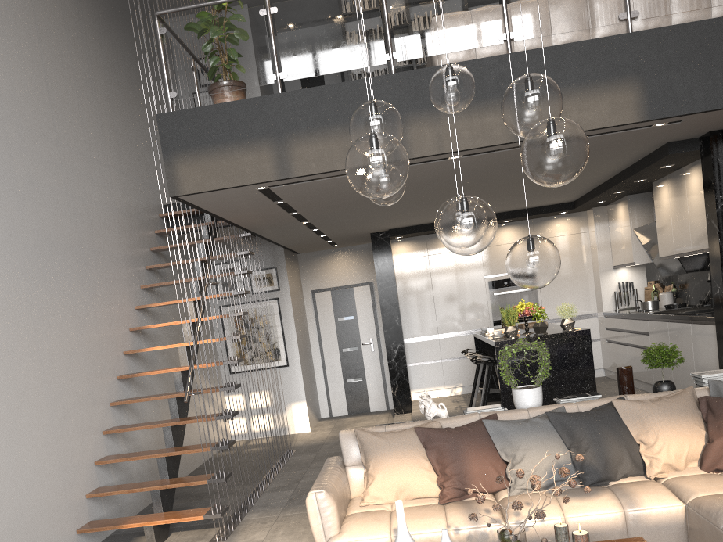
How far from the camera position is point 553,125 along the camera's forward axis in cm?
247

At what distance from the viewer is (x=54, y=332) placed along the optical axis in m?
5.45

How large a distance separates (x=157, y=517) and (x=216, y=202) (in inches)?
101

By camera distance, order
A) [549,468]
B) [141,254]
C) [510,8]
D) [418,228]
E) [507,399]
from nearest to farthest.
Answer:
[549,468] → [510,8] → [507,399] → [141,254] → [418,228]

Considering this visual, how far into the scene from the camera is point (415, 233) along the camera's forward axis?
9.41 metres

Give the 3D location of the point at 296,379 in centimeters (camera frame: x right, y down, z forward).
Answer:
(-93, 155, 970)

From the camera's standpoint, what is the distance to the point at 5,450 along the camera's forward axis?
4484 mm

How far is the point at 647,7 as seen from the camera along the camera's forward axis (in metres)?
5.11

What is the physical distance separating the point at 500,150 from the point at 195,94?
230 cm

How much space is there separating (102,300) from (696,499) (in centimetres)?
520

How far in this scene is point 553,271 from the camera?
3.01 m

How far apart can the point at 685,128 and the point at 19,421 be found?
538 cm

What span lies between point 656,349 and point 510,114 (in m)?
2.75

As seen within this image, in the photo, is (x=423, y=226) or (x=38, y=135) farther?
(x=423, y=226)

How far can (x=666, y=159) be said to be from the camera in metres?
6.20

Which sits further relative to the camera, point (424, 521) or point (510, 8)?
point (510, 8)

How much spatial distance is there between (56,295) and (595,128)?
432cm

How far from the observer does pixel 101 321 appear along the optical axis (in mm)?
6312

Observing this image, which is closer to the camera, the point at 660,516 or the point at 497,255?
the point at 660,516

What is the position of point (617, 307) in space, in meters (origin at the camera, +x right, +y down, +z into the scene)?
(3.41, 0.50, 9.19)

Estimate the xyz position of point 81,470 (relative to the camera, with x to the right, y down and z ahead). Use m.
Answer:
(-2.29, 1.62, 5.41)

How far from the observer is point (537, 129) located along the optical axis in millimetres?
2496

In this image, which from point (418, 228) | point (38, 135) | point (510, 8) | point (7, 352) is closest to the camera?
point (7, 352)
